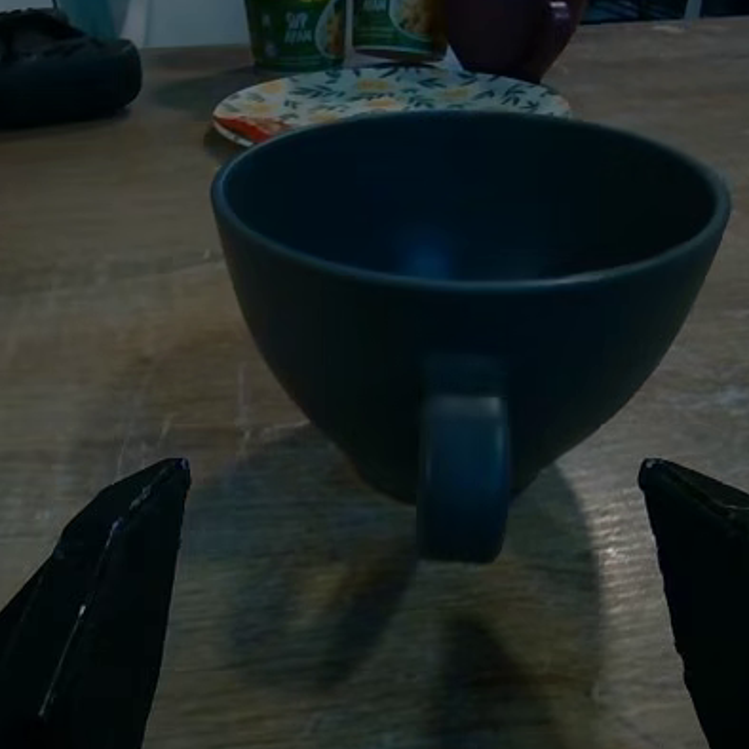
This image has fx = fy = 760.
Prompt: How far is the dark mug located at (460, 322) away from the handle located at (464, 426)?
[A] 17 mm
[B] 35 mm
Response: A

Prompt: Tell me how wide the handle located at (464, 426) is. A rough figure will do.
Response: 12 mm

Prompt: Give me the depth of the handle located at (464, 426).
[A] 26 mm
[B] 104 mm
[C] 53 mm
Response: B

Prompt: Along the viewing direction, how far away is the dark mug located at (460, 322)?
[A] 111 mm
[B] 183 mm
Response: A

